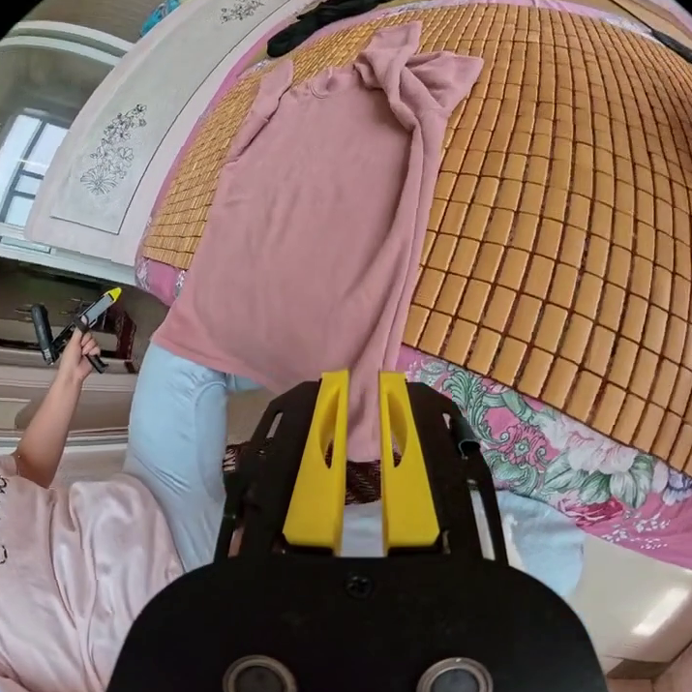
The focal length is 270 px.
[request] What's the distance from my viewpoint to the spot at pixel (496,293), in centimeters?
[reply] 21.8 cm
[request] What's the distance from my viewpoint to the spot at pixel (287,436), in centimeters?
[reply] 8.3 cm
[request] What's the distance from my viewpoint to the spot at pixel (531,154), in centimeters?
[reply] 20.8 cm
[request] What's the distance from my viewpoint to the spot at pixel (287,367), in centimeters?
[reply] 34.6 cm
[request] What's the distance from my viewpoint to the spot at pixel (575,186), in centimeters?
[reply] 18.2 cm
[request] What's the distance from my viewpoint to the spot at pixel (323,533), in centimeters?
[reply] 5.6 cm
